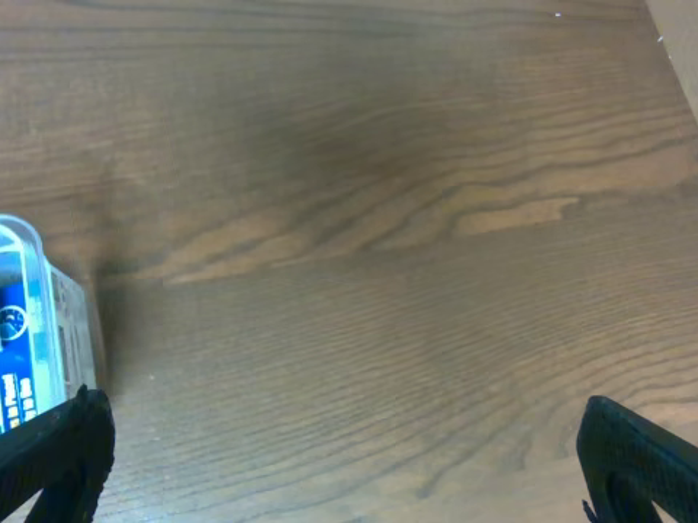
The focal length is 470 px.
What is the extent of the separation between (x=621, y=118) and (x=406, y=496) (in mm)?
387

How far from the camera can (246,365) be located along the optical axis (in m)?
0.331

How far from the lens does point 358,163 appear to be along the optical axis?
385 millimetres

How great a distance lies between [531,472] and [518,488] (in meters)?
0.015

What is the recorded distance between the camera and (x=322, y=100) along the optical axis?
395mm

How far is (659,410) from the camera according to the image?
37.4 cm

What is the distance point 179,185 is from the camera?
14.02 inches

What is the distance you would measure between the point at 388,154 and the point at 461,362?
0.580 feet

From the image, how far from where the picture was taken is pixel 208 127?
0.372 m

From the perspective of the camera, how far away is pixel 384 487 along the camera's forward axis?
1.070ft

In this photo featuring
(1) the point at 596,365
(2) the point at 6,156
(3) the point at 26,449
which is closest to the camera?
(3) the point at 26,449

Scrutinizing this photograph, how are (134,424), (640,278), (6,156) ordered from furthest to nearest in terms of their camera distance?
(640,278)
(6,156)
(134,424)

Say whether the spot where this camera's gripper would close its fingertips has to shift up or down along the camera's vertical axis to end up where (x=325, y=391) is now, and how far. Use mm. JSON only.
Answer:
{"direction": "down", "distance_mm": 58}

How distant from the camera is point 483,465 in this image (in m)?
0.341

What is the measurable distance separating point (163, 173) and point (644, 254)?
0.406 m

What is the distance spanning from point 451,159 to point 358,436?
23.6 cm

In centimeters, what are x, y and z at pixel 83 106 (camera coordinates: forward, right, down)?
(35.9, -20.5, -12.0)

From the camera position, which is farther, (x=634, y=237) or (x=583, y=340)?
(x=634, y=237)

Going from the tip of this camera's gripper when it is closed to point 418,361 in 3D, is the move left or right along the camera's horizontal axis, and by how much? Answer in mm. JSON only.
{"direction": "right", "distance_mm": 53}

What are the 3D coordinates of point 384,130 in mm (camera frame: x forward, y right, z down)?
(397, 30, -111)

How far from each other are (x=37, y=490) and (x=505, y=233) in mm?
370

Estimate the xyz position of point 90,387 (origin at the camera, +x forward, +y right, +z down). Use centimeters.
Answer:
(30.7, -16.9, 8.2)

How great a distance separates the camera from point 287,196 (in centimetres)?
36.8

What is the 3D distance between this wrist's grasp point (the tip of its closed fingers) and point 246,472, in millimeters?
253

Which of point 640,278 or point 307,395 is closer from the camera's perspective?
point 307,395

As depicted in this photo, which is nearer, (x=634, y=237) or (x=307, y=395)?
(x=307, y=395)

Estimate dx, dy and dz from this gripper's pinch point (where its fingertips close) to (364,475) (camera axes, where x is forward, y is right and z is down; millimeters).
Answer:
(231, 12, 114)
